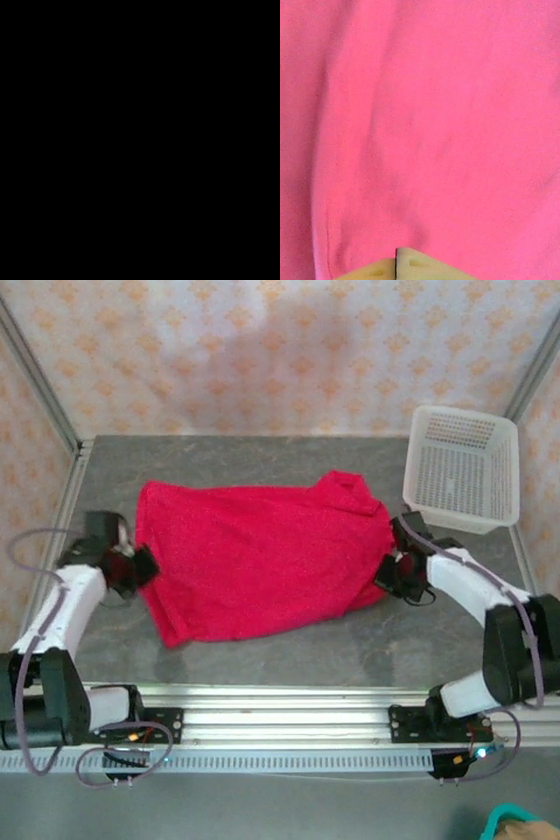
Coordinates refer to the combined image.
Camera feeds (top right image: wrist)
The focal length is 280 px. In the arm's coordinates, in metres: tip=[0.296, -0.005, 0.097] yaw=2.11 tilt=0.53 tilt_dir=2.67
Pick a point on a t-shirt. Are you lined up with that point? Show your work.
T-shirt: at (453, 117)
Going straight down, the gripper lands at: (332, 196)
Offset right in the picture ≈ 0.086 m
Offset up in the picture ≈ 0.045 m
Picture right, in the arm's axes = (cos(yaw), sin(yaw)) = (cos(2.11), sin(2.11)) = (-0.513, 0.858)
Picture up, in the arm's axes = (-sin(yaw), cos(yaw)) = (-0.858, -0.513)
Move = offset right × picture right + offset up × picture up = 0.086 × (-0.513, 0.858) + 0.045 × (-0.858, -0.513) = (-0.083, 0.051) m
New position = tip + move = (0.296, -0.005) + (-0.083, 0.051) = (0.213, 0.046) m
Length of the move = √((-0.083)² + 0.051²) = 0.097 m
Lined up (within 0.02 m)? 0.097 ≥ 0.02, so no
